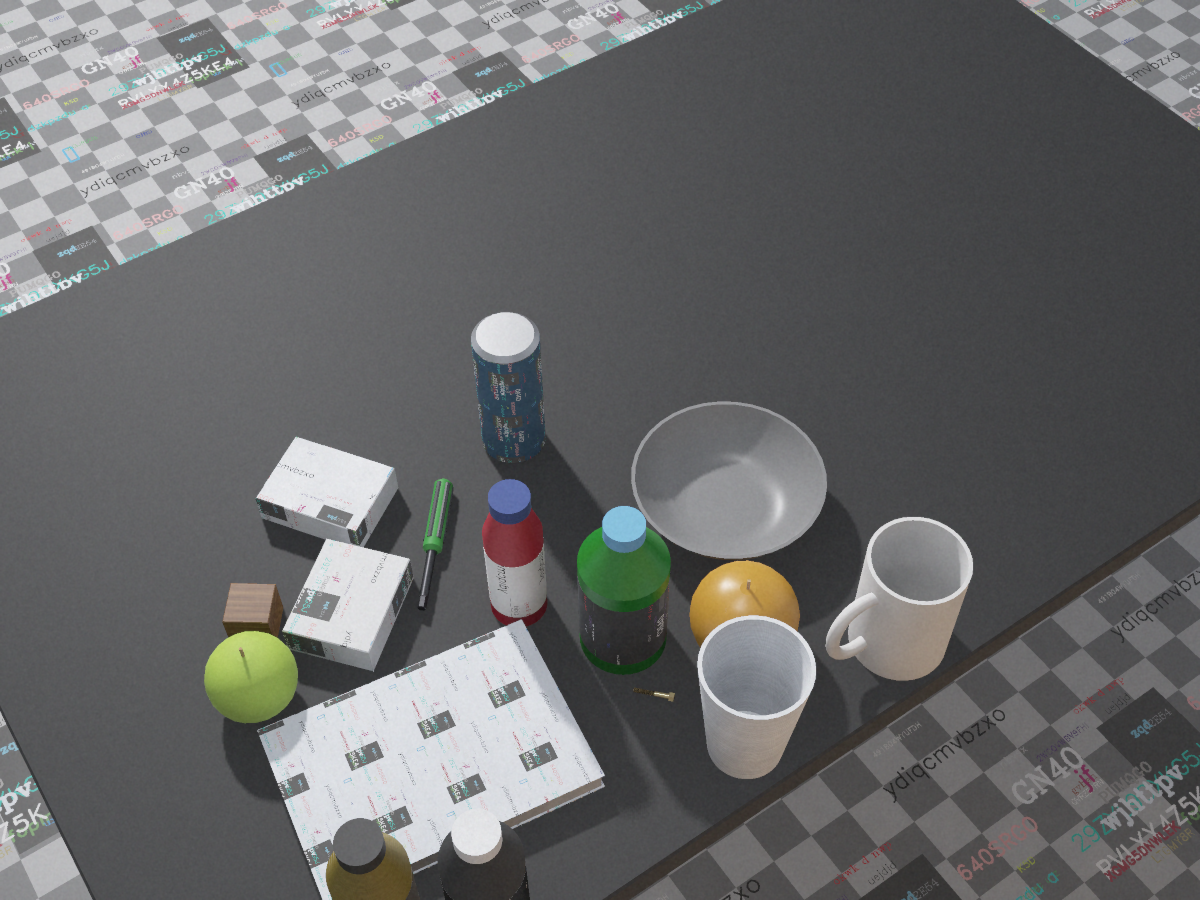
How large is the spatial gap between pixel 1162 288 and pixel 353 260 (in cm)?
73.9

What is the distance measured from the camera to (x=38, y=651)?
3.749 feet

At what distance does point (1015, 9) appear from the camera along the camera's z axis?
161.6 cm

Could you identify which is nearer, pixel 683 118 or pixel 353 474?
pixel 353 474

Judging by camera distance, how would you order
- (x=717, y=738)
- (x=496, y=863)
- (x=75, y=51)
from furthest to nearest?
(x=75, y=51) > (x=717, y=738) > (x=496, y=863)

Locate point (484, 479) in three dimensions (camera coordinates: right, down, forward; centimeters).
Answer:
(-9.5, 2.4, 123.9)

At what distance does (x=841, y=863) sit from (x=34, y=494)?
3.171 ft

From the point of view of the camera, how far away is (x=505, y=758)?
1.066 metres

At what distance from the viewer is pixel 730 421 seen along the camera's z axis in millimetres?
1239

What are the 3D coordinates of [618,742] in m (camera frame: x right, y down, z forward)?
(0.013, 0.212, 1.093)

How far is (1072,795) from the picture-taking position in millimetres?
1740

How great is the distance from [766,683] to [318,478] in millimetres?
396

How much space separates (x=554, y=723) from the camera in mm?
1082

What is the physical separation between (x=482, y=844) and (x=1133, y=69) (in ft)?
6.864

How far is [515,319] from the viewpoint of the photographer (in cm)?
116.6

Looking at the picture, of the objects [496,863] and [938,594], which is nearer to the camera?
[496,863]

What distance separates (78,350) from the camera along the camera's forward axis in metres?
1.328
